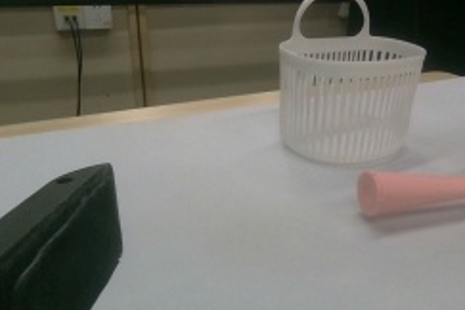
Edge to edge, how wide is the basket (mm)? Digits only. 120
the basket vs the pink plastic hairbrush, which is further away basket
